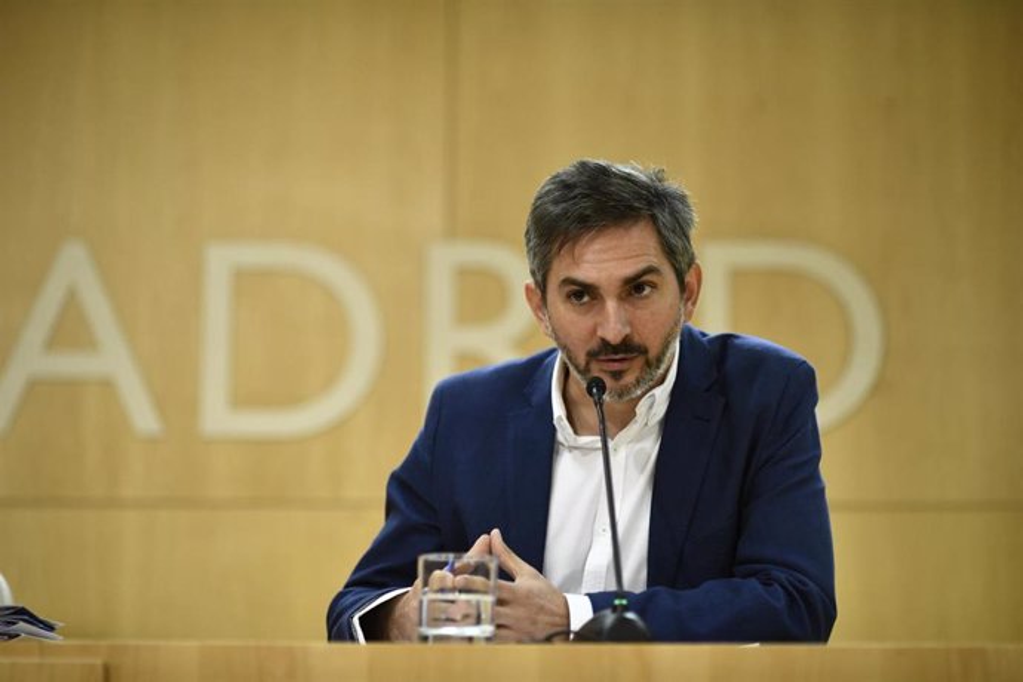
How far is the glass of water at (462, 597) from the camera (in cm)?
483.4
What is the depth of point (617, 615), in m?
4.729
